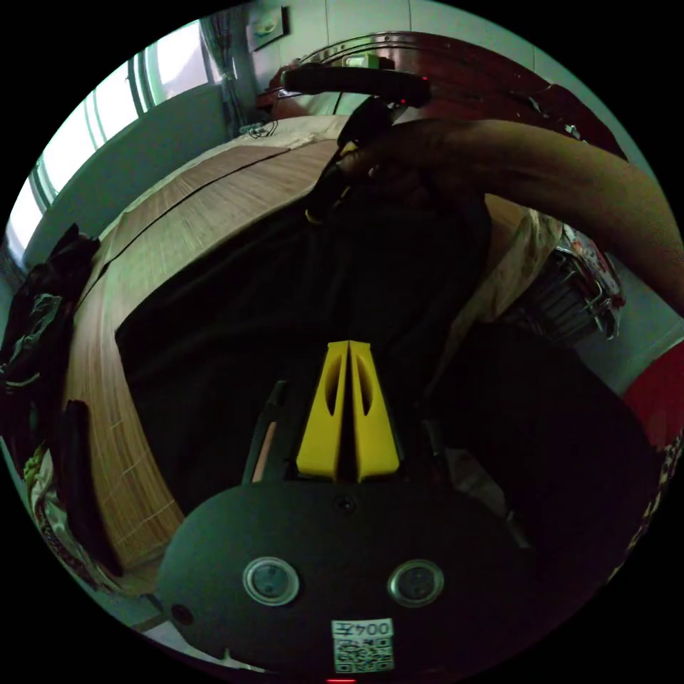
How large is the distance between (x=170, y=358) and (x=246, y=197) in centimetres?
40.3

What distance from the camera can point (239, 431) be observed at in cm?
15.9

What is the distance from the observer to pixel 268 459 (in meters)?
0.06

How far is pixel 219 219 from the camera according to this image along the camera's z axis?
320 mm

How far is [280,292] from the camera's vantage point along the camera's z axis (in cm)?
20.0

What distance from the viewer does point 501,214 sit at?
0.30 m

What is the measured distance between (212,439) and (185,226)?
480mm

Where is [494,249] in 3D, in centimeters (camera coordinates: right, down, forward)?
(24.2, -16.0, 24.8)

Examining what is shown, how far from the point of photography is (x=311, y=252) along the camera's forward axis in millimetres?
216

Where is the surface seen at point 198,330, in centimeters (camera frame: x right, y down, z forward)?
(-16.3, -2.0, 18.8)

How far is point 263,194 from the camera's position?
1.149 feet

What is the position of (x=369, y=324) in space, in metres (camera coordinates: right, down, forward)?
(0.022, -0.021, 0.178)

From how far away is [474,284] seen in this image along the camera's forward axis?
20.1cm

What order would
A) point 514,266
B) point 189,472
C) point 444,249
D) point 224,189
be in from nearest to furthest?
1. point 189,472
2. point 444,249
3. point 514,266
4. point 224,189

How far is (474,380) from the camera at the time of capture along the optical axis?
19.8cm

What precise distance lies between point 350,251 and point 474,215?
0.21m

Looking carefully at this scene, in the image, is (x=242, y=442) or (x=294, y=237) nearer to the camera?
(x=242, y=442)

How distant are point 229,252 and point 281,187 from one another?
0.27 m

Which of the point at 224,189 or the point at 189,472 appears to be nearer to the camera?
the point at 189,472

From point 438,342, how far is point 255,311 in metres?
0.18

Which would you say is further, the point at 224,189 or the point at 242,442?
the point at 224,189

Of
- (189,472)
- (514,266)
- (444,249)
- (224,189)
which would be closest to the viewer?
(189,472)

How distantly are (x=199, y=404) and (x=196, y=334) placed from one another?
7.6 cm
